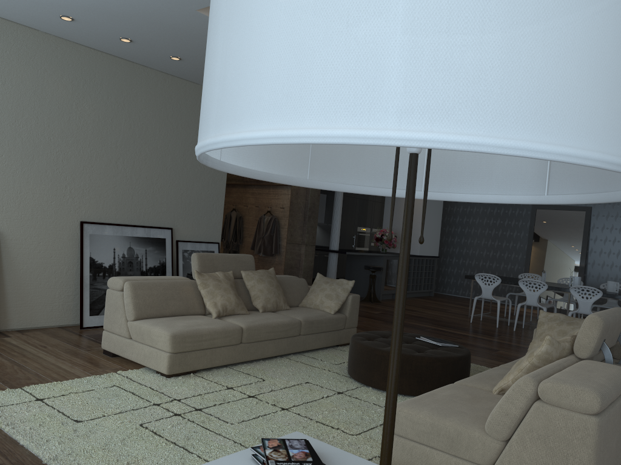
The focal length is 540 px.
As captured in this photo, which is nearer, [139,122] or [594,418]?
[594,418]

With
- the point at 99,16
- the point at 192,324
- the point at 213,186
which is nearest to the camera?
the point at 192,324

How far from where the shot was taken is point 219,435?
10.3 ft

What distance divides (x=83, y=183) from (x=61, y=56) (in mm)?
1316

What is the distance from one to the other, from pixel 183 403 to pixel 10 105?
11.5 feet

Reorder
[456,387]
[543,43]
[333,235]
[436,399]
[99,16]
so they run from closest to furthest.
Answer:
[543,43], [436,399], [456,387], [99,16], [333,235]

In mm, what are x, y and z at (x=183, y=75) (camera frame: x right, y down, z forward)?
(-1539, -1907, 6515)

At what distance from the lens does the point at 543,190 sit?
3.50 feet

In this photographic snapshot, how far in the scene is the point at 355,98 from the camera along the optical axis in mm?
558

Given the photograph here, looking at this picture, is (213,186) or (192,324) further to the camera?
(213,186)

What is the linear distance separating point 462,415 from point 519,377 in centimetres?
58

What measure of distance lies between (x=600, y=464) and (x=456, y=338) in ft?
16.2

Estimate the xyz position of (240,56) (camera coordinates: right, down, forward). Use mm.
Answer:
(-85, -215, 655)

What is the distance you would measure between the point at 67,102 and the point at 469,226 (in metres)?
9.75

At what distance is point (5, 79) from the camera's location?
5.13 metres

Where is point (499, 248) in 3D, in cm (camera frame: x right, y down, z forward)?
(436, 37, 1242)

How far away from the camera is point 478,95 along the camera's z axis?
0.54 metres

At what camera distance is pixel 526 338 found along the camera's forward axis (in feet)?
25.4

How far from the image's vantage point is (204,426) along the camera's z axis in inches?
128

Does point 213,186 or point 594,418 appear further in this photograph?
point 213,186

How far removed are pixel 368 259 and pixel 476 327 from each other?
10.2 ft

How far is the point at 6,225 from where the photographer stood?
17.2ft

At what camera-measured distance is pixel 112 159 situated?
6032 mm
